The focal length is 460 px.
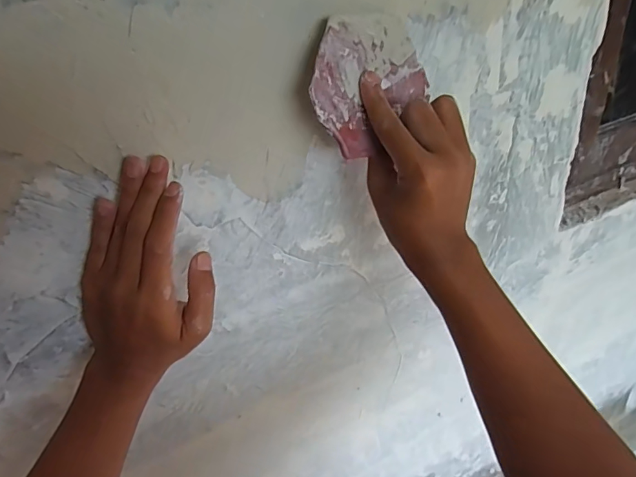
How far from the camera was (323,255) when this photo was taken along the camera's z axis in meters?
0.441

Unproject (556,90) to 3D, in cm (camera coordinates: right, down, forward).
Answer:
(24.4, -15.2, 46.5)

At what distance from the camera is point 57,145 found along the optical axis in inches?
11.52

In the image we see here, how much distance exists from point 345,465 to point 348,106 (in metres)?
0.551

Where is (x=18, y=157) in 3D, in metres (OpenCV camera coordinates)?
(-0.185, -0.050, 0.288)

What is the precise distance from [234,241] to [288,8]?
0.183m

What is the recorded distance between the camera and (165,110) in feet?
1.025

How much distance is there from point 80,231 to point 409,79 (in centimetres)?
26.5

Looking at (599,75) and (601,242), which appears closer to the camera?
(599,75)

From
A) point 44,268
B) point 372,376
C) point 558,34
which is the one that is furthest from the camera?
point 372,376

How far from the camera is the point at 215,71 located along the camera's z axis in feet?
1.035

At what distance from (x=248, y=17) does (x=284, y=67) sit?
0.041m

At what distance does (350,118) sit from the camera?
0.329 meters

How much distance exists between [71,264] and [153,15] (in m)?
0.182

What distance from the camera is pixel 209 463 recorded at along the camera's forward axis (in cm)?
52.3

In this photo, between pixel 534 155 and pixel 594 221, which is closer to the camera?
pixel 534 155

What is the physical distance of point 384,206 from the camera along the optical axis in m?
0.350

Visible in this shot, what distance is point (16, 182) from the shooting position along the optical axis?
295 millimetres

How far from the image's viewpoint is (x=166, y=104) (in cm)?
31.1

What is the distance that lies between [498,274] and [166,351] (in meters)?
0.419

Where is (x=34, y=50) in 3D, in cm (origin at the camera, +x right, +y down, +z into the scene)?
(-16.2, -10.7, 26.7)

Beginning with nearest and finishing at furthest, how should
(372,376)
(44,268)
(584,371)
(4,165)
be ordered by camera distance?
(4,165), (44,268), (372,376), (584,371)

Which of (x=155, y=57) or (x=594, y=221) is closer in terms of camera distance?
(x=155, y=57)
